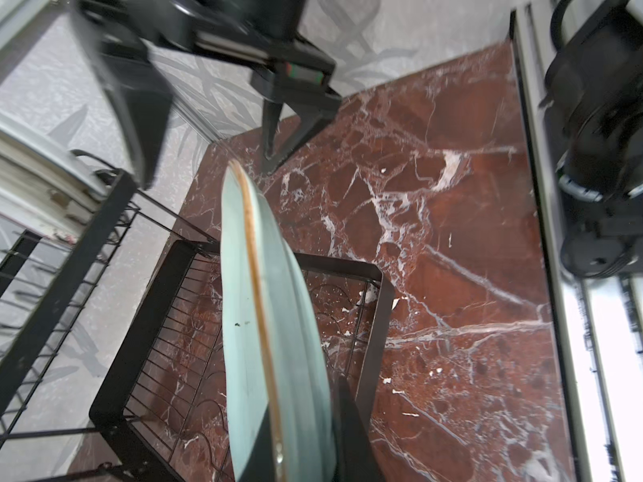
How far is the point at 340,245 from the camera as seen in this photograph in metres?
0.401

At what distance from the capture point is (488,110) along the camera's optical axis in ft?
1.244

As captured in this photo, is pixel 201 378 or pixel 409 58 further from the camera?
pixel 409 58

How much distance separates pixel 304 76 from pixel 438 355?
0.899 ft

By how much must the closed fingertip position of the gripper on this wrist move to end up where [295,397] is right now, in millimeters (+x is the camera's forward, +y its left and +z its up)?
(-18, 7, 8)

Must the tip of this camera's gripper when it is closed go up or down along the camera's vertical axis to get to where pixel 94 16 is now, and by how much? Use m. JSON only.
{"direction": "up", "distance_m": 0.142}

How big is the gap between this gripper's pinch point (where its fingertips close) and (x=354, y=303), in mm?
263

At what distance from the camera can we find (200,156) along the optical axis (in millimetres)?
781

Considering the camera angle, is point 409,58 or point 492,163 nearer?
point 492,163

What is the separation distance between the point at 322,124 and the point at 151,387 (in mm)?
512

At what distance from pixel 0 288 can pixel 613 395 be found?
626 mm

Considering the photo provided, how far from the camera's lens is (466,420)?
0.253 metres

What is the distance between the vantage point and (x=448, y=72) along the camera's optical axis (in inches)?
17.52

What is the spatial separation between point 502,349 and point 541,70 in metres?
0.352

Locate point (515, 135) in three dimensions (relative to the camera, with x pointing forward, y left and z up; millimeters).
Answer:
(346, -247, 126)

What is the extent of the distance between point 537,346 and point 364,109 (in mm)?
429

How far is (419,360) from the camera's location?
0.959 ft

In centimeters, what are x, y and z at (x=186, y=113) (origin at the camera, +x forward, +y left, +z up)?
(71.9, 36.3, 32.2)

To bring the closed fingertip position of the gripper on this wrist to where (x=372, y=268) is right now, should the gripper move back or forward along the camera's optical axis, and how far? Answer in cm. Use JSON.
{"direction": "forward", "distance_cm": 20.2}

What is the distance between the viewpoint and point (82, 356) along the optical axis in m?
0.536

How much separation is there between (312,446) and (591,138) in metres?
0.278

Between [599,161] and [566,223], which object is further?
[566,223]

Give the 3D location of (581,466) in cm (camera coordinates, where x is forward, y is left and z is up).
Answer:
(21.2, -20.1, -16.4)

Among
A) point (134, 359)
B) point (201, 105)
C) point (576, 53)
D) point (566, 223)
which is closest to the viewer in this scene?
point (576, 53)

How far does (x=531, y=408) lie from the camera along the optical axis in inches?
9.34

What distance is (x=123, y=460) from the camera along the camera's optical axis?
0.330 meters

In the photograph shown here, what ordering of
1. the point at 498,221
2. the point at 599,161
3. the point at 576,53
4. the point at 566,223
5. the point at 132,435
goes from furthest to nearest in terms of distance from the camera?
the point at 132,435, the point at 498,221, the point at 566,223, the point at 599,161, the point at 576,53
